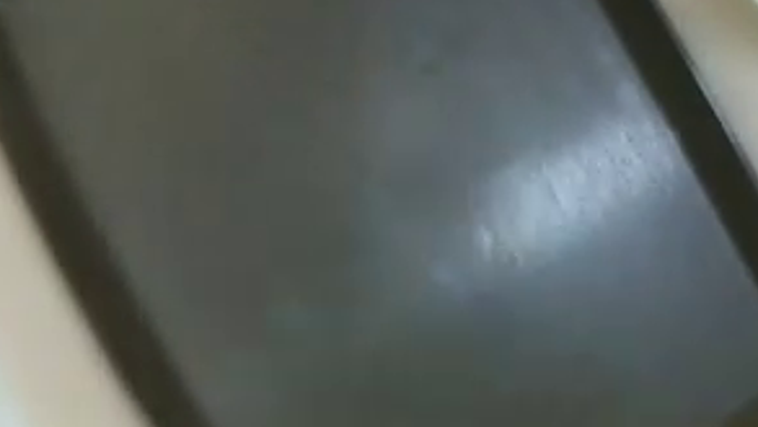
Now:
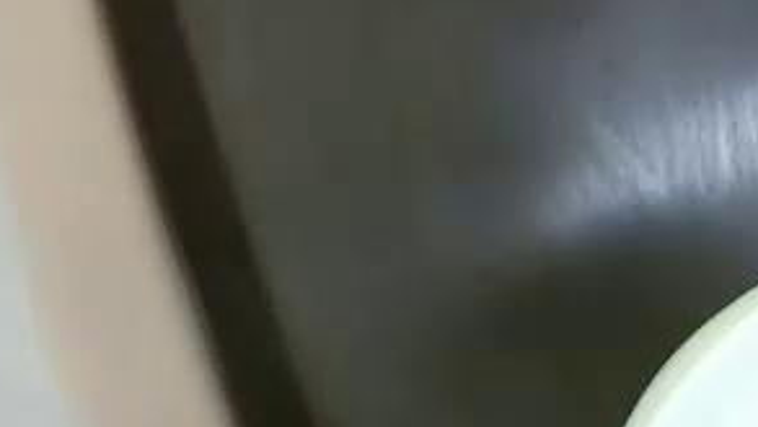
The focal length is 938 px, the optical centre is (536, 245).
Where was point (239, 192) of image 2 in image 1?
[156, 328]
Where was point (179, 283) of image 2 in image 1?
[129, 398]
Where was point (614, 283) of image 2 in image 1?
[426, 342]
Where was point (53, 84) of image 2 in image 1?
[11, 273]
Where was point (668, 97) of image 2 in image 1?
[437, 204]
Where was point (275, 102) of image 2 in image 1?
[168, 260]
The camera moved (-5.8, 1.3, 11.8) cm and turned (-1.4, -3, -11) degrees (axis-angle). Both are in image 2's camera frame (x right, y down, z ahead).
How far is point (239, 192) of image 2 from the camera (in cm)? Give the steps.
In image 1: (156, 328)
Lens distortion: too large to triangulate
Estimated depth ≈ 28.9 cm
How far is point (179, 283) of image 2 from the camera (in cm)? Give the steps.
In image 1: (129, 398)
Lens distortion: too large to triangulate
Estimated depth ≈ 29.5 cm
